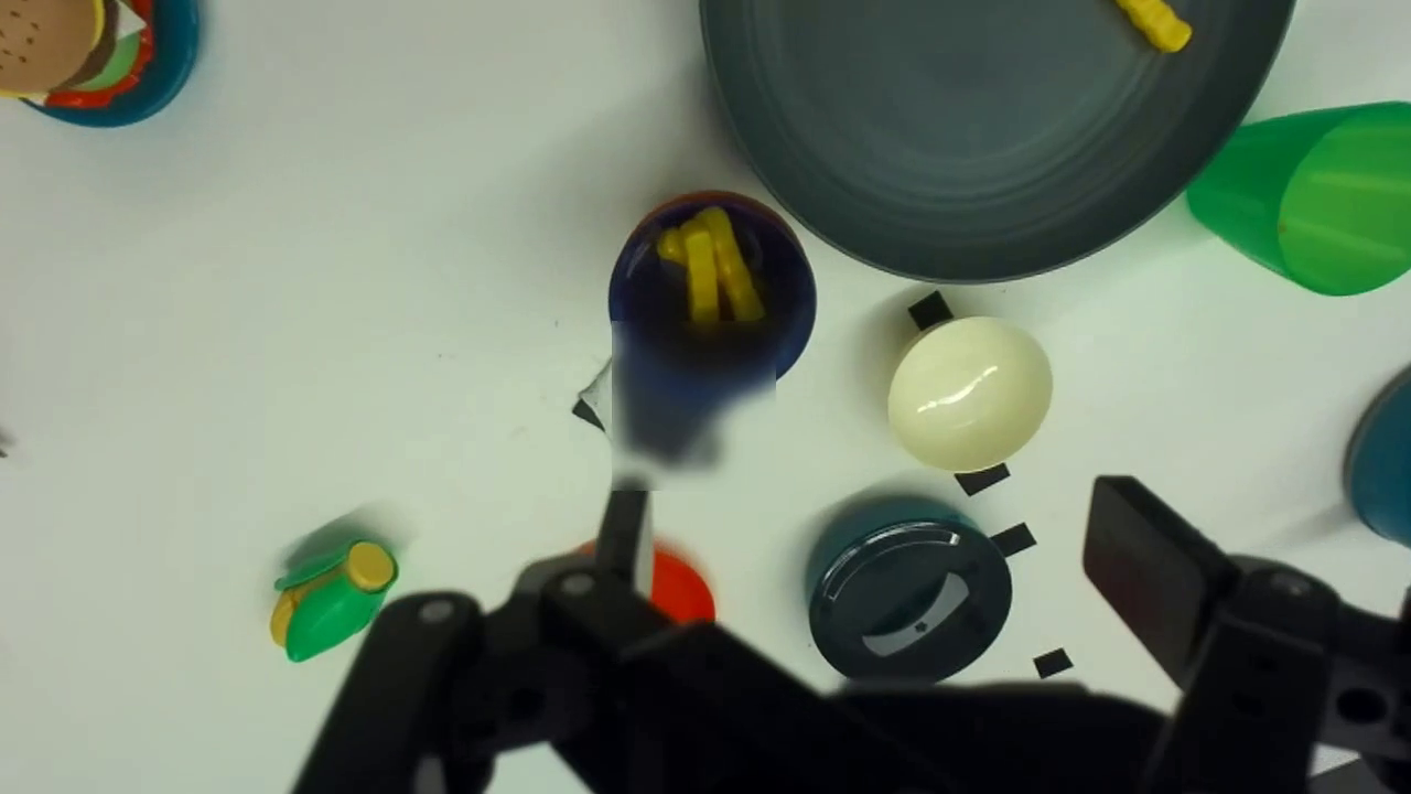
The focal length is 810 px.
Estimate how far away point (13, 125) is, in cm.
34.9
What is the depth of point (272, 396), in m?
0.40
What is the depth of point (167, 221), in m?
0.37
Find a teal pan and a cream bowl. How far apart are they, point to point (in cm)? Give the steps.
Teal pan: pixel (911, 600), depth: about 44.5 cm
Cream bowl: pixel (970, 396), depth: about 41.4 cm
Offset in the image plane: about 11.5 cm
Depth offset = 44.5 - 41.4 = 3.1 cm
Total distance = sqrt(offset in the image plane^2 + depth offset^2) = sqrt(11.5^2 + 3.1^2) = 11.9 cm
